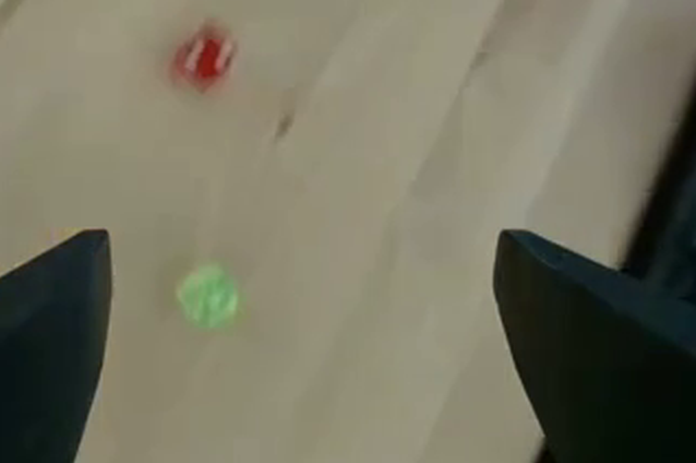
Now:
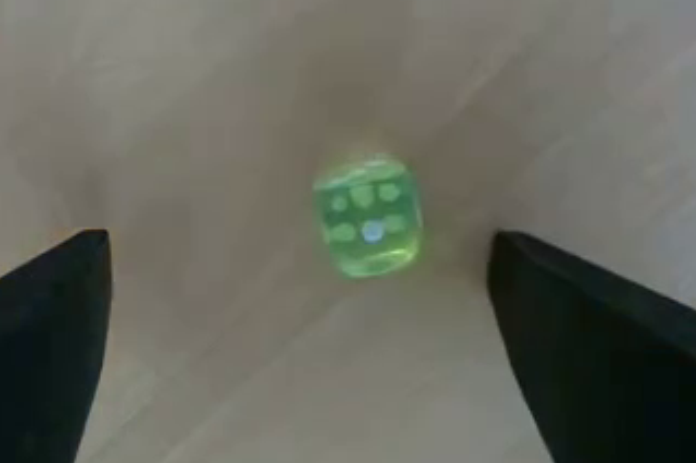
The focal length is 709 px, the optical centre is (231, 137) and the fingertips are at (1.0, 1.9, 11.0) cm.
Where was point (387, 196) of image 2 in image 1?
[215, 280]
